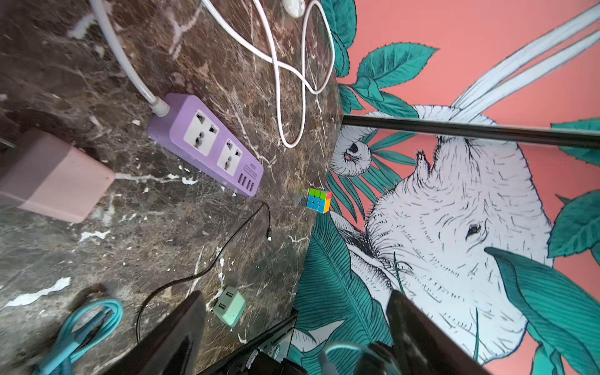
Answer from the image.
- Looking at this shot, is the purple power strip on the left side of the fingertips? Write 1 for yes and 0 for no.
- 1
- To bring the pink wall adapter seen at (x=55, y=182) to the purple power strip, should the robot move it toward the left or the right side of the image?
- Right.
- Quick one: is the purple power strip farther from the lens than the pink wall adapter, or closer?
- Farther.
